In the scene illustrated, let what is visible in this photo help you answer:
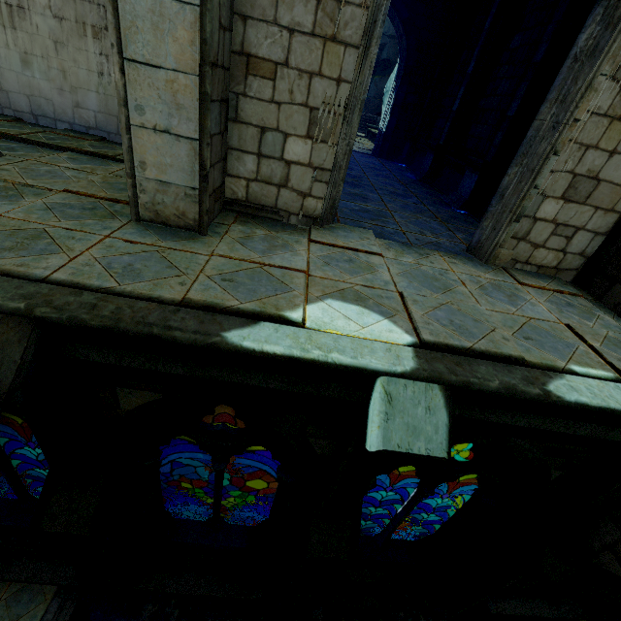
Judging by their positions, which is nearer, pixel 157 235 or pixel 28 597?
pixel 157 235

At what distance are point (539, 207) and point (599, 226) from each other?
3.44ft

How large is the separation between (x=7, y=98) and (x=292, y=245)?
6.94 m

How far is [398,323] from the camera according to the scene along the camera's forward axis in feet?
10.0

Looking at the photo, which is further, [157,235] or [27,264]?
[157,235]

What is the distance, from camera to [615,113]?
3.91 metres

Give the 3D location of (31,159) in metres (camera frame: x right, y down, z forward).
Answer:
(-4.20, -2.27, 4.68)

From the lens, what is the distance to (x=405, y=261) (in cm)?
445

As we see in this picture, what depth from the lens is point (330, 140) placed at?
13.5 ft

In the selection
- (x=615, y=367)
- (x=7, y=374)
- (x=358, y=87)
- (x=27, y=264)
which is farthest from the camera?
(x=358, y=87)

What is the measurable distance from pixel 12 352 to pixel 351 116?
431 centimetres

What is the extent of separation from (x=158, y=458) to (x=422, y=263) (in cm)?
467

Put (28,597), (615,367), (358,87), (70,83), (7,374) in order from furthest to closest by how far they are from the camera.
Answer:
(70,83), (28,597), (358,87), (615,367), (7,374)

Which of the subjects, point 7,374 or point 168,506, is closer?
point 7,374

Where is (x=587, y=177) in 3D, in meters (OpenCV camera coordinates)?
(3.87, -1.86, 4.34)

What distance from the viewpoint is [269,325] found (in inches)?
104

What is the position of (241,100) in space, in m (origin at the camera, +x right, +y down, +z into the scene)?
(-0.87, -2.63, 3.88)

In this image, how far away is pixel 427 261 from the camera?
4633 mm

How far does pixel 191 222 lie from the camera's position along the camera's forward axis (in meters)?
3.70

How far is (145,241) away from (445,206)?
7.54 m

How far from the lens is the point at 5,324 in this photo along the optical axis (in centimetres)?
220

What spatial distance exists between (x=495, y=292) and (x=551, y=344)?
3.47 feet

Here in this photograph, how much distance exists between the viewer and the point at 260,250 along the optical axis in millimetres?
3658
